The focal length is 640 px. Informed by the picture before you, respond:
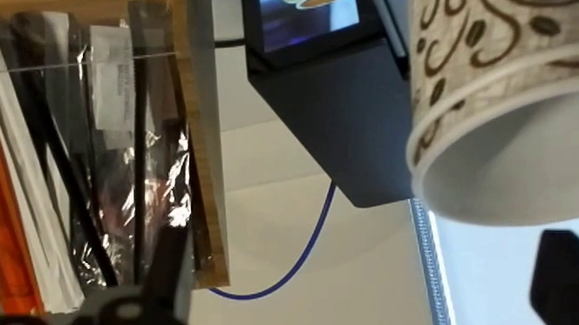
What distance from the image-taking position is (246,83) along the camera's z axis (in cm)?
96.3

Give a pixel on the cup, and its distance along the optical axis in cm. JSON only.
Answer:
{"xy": [550, 14], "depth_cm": 17.6}

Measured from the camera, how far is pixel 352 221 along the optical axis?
979mm

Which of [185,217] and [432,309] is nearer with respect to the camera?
[185,217]

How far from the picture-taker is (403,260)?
0.939m

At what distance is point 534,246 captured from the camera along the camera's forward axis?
0.949 m

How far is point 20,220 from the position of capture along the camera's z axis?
16.18 inches

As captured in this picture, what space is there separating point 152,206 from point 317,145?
120 millimetres

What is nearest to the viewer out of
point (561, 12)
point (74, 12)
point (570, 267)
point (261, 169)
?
point (570, 267)

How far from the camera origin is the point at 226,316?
0.975 metres

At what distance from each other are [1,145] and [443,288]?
71.5 cm

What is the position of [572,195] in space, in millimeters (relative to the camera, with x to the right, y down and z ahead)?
(97, 12, 229)

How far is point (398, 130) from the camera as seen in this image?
1.424 ft

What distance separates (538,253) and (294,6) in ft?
0.806

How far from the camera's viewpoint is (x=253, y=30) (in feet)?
1.236

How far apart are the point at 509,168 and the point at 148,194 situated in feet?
0.831

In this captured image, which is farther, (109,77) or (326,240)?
(326,240)

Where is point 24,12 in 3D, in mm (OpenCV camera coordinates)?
(-154, -88, 365)
